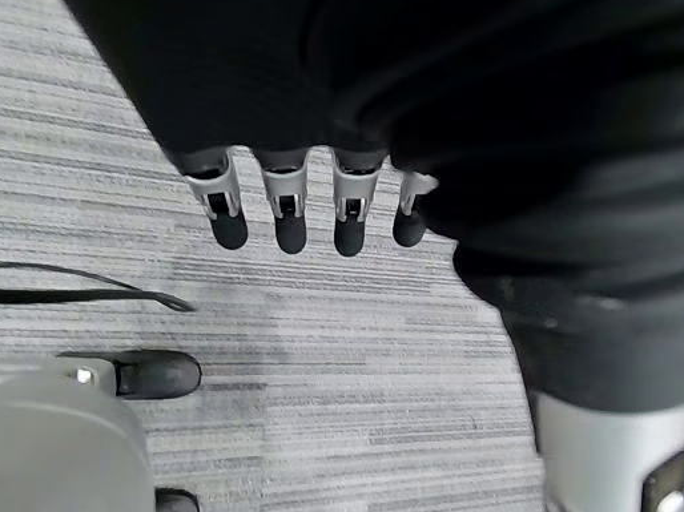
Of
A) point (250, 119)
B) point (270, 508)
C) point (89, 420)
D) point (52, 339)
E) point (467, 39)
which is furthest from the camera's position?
point (270, 508)

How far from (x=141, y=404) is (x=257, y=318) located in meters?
0.185

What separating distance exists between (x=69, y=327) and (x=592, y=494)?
597 millimetres

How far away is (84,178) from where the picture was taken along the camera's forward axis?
0.548 meters

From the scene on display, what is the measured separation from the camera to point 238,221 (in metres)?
0.179

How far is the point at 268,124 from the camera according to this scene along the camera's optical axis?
8.8 cm

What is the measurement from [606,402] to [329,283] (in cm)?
57.2

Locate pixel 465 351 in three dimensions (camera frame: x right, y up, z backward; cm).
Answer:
(21.3, -16.7, -70.2)

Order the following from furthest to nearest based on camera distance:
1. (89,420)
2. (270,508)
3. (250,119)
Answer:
(270,508) > (89,420) > (250,119)

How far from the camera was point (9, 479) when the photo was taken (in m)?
0.183

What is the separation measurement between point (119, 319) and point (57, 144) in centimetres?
23.6

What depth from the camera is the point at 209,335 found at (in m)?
0.565

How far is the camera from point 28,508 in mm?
186

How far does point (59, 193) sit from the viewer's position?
0.537 metres

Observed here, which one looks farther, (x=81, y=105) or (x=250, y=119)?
(x=81, y=105)

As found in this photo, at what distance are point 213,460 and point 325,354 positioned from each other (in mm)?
212

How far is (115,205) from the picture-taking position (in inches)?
21.82

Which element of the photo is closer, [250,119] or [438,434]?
[250,119]

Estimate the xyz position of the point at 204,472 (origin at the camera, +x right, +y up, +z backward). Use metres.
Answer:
(-0.188, -0.297, -0.544)

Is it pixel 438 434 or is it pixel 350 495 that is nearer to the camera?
pixel 350 495

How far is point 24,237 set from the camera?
0.520 meters

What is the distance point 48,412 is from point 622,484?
23.9 centimetres

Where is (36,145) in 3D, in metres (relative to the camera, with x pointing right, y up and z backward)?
(-0.383, 0.137, -0.537)
